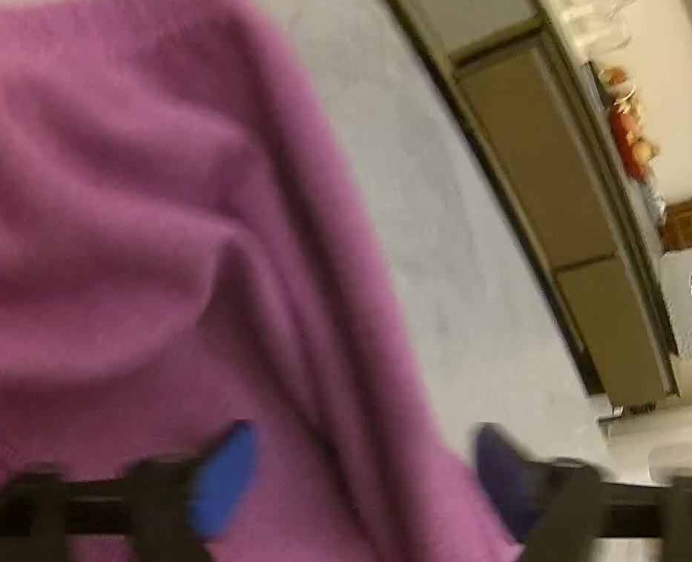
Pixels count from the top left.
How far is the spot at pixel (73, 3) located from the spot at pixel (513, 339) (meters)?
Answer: 0.329 m.
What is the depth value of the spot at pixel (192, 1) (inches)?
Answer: 6.9 in.
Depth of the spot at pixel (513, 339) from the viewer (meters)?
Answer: 0.372 m.
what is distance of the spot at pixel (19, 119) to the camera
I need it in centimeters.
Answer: 12.5 cm.
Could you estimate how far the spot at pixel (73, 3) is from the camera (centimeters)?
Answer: 15.4 cm.
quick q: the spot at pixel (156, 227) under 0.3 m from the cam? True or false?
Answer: True.
